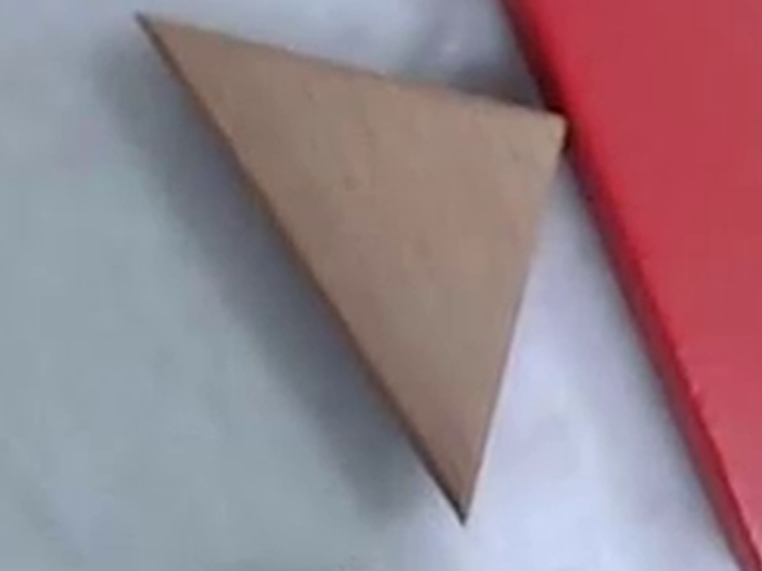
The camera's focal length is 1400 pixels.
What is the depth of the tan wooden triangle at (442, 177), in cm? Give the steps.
True size: about 2.3 cm
Opposite edges: (302, 269), (545, 111)
Size in pixels = sqrt((545 - 302)^2 + (269 - 111)^2) = 290 px
Depth = focal length * true size / size in pixels = 1400 * 2.3 / 290 = 11.1 cm
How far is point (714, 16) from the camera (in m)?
0.11
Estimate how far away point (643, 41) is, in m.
0.11
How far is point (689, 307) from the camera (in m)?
0.12
